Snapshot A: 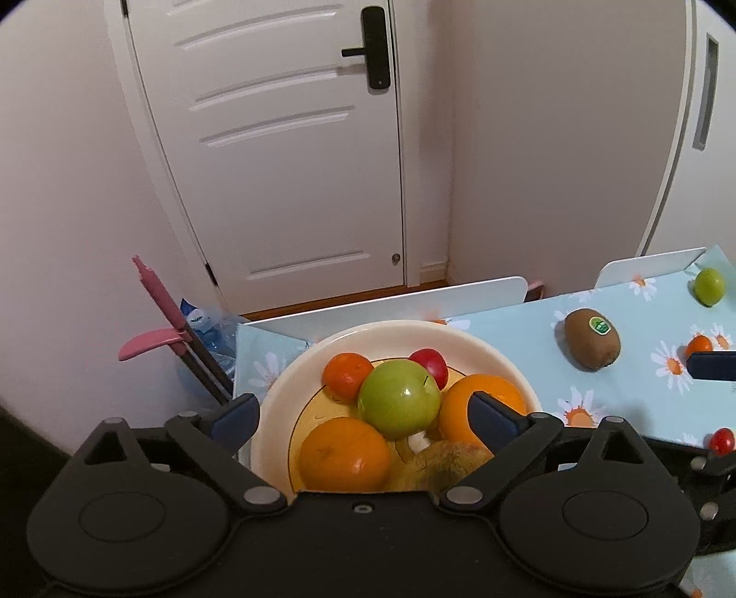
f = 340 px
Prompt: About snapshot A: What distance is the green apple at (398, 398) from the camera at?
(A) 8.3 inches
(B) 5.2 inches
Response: A

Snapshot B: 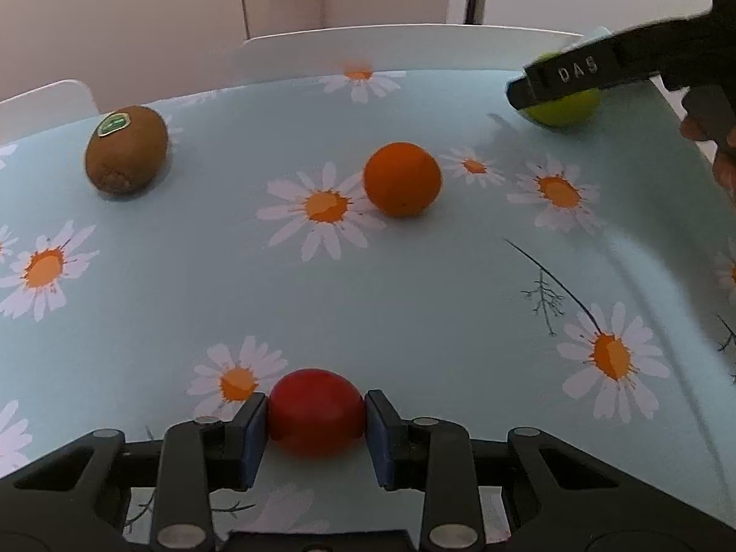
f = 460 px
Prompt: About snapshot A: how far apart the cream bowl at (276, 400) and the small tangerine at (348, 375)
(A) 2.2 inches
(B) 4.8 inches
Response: A

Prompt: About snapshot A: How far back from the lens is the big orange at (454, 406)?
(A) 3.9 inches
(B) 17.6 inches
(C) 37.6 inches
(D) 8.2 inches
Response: D

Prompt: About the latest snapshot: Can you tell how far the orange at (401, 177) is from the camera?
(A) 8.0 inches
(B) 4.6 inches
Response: A

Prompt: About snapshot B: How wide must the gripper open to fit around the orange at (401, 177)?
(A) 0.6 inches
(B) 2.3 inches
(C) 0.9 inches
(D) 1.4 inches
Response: D

